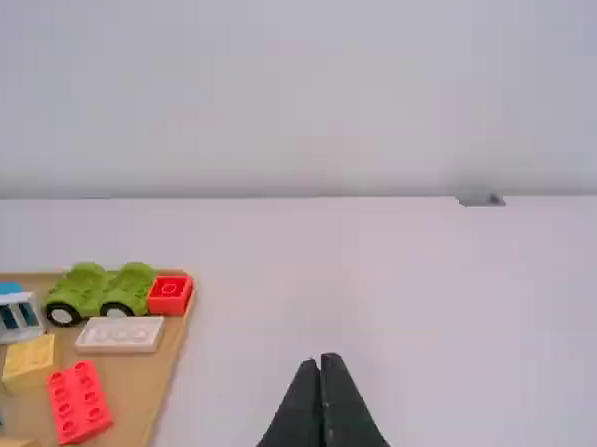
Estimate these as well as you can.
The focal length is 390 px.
1. From the point of view of a person staring straight into this camera, is the red brick at x=81, y=402 toward their left or right?
1) right
2) left
1
2. Should the camera pan left to bring the red brick at x=81, y=402 to the centre of the shot?
1) yes
2) no
1
3. If someone wants the gripper to back off from the yellow block at x=31, y=360, which way, left or right, should they move it in the camera's view?
1) left
2) right
2
4. To put the yellow block at x=31, y=360 at the image centre by turning the camera, should the camera turn right or left?
1) left
2) right
1
